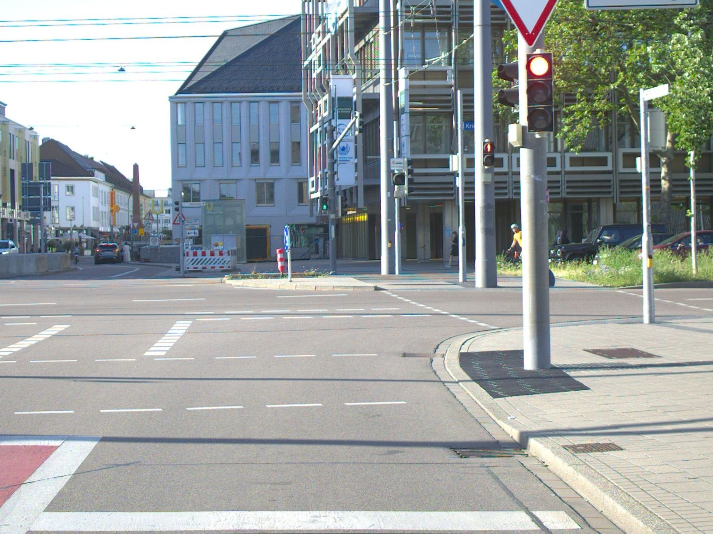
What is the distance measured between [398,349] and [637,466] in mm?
9633

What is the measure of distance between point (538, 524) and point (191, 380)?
309 inches

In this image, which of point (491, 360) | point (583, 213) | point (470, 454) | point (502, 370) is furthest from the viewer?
point (583, 213)

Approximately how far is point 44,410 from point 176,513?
16.0ft

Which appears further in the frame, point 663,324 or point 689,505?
point 663,324

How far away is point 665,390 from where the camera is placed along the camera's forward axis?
1362 centimetres

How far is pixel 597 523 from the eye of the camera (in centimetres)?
805

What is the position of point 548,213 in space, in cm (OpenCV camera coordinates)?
(942, -262, 7517)

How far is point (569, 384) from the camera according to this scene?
14.5 meters

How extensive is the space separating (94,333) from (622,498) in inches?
590

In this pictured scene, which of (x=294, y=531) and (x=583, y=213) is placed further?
(x=583, y=213)

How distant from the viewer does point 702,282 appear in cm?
3403

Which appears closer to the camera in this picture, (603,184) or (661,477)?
(661,477)

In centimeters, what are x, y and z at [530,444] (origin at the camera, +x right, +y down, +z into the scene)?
(125, 126, 1096)

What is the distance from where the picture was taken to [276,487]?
29.7 ft

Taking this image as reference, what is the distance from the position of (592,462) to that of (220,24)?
3042 centimetres

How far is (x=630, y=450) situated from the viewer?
32.8 feet

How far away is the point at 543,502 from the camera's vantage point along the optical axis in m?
8.58

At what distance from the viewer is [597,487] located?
8.71m

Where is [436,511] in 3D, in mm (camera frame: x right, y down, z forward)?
(437, 1331, 8370)

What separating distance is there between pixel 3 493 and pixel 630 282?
2720 centimetres

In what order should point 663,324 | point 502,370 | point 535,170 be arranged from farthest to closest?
point 535,170 > point 663,324 > point 502,370

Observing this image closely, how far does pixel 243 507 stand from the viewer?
27.2ft
